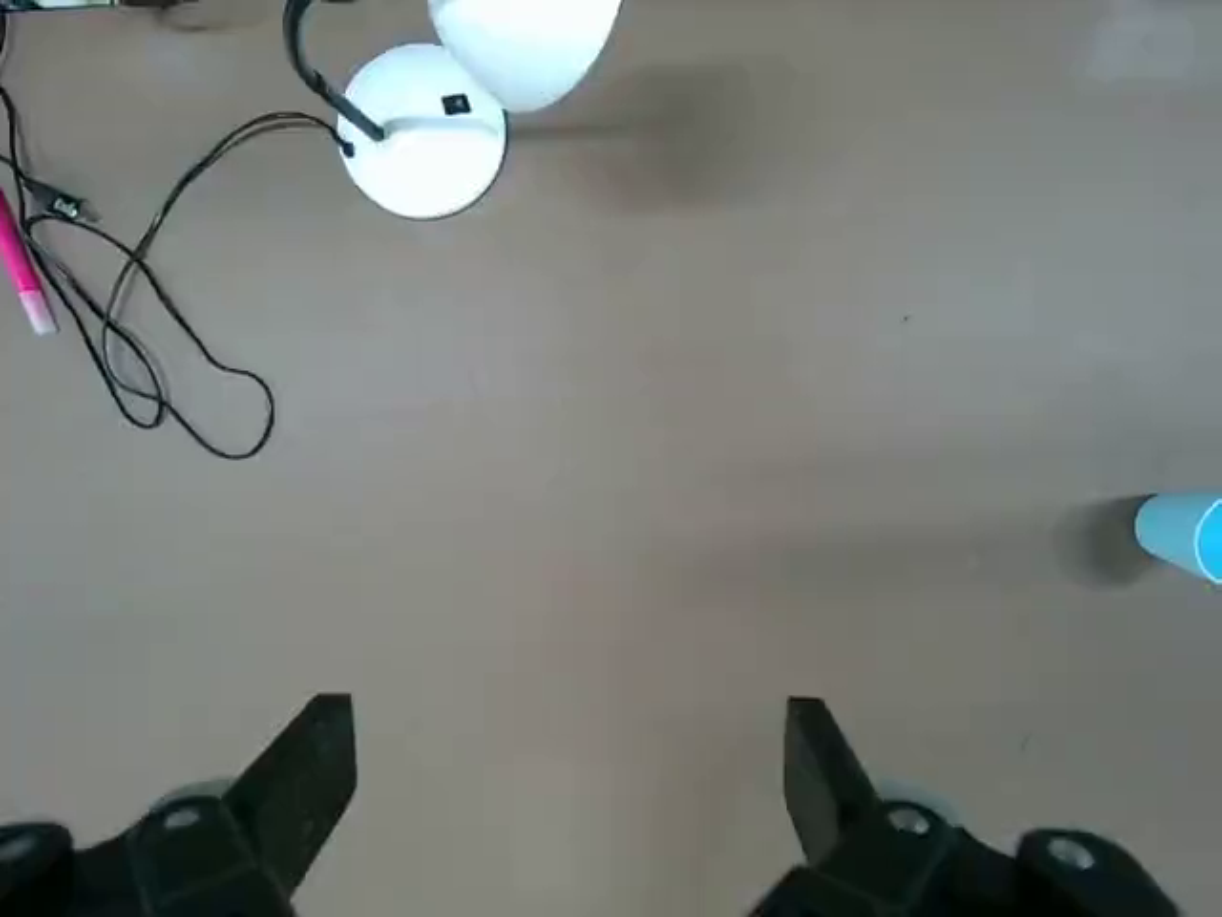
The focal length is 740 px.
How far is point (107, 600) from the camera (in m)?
0.655
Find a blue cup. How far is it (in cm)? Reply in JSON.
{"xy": [1186, 535], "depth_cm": 57.6}
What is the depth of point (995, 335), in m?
0.634
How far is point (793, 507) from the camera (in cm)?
64.8
